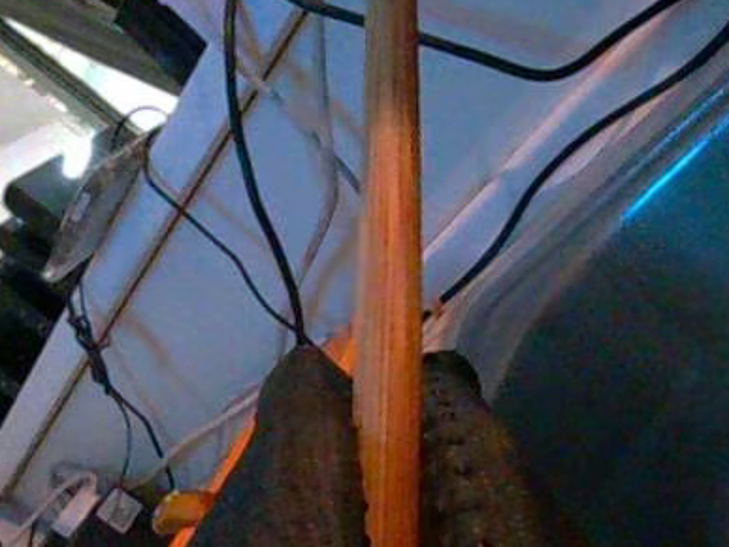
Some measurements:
**How far apart are the spot at pixel <573, 217> and the spot at pixel <2, 493> in real space, point to point in millimetres? No need to be exact.**
733 mm

**Depth to the spot at pixel <573, 217>, please. Answer in millimetres. No need to be exact.**
423 mm

**What depth would a depth sensor at the camera report for the spot at pixel <502, 42> in millimetres? No need to be exact.**
430 mm

**Looking at this photo, would you say the spot at pixel <451, 268> is nearer to the camera than the spot at pixel <134, 447>?**
yes

